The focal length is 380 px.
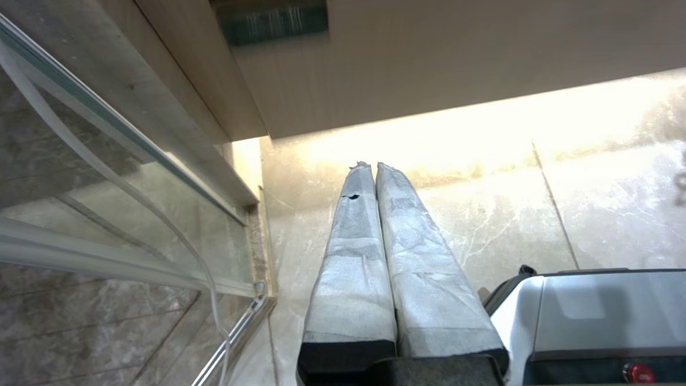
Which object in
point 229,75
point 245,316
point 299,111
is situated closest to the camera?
point 229,75

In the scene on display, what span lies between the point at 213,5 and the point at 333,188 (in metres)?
0.473

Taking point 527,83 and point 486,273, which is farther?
point 486,273

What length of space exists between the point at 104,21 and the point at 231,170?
274mm

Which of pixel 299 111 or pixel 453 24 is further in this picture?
pixel 299 111

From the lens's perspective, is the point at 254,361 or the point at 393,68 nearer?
the point at 393,68

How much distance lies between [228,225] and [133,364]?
0.246 metres

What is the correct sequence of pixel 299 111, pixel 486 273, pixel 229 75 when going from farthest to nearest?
pixel 486 273, pixel 299 111, pixel 229 75

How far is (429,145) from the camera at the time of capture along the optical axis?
806mm

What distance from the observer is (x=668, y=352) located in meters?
0.419

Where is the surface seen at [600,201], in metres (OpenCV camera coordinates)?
(0.521, 0.018, 0.757)

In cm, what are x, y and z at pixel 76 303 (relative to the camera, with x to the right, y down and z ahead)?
(-40.7, 16.9, 56.7)

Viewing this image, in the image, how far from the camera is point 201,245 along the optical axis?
40.4 cm

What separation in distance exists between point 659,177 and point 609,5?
0.532m

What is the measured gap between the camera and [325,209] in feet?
2.371

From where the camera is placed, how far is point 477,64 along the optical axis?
47.8cm

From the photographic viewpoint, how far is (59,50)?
0.720 ft

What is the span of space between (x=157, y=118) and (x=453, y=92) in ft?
1.284

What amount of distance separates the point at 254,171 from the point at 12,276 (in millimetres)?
407

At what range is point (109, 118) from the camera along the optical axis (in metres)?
0.269

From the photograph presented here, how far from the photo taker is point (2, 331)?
549 millimetres

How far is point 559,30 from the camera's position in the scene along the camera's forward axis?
0.444 meters

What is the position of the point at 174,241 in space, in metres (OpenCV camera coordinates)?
(-0.152, 0.043, 0.338)
